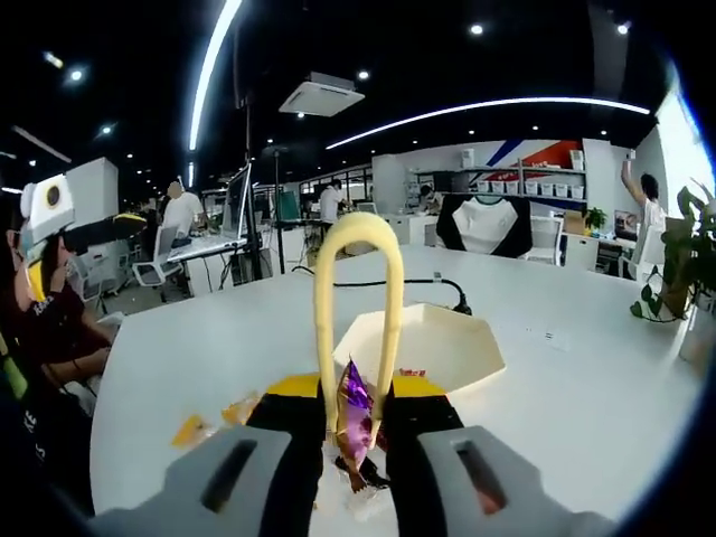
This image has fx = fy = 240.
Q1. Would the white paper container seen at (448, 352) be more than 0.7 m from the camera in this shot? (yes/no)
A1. No.

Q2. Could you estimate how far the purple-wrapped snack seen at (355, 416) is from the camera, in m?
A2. 0.10 m, roughly.

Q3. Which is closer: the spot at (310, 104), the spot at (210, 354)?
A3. The spot at (210, 354), by the look of it.

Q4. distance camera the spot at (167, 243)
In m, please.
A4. Approximately 1.79 m.

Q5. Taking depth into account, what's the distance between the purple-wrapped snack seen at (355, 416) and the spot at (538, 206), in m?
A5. They're about 4.88 m apart.

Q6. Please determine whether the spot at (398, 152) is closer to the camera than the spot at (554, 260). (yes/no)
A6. No.

